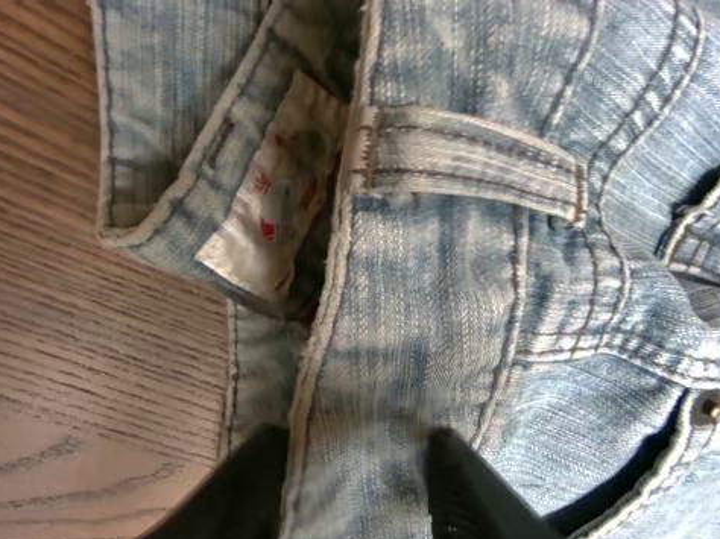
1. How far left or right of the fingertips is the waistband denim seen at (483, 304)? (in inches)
Should be 1.1 inches right.
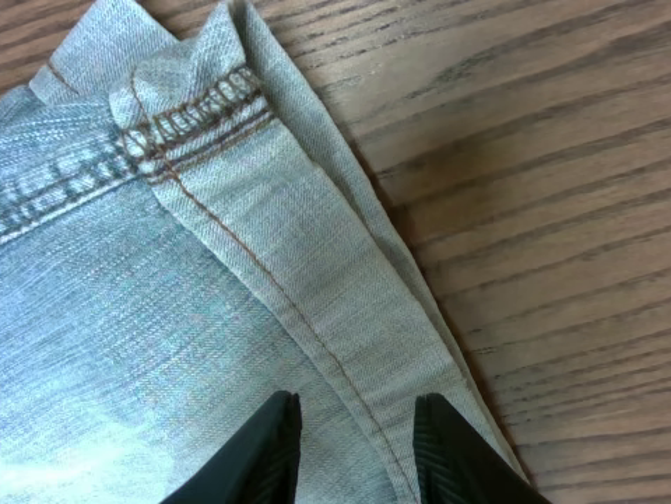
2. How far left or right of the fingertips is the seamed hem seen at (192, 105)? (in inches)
Should be 1.7 inches left.
